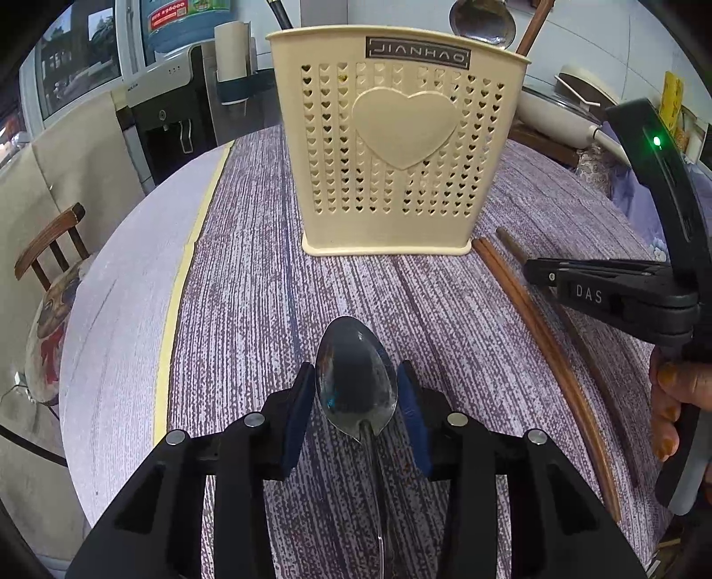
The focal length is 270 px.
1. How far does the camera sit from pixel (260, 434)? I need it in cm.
7.0 cm
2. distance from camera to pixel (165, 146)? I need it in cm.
57.8 cm
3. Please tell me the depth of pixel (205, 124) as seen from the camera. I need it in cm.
50.9 cm
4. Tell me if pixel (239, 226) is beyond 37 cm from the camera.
no
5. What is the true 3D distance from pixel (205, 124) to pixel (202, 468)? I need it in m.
0.746 m
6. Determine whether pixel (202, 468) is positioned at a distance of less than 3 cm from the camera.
no
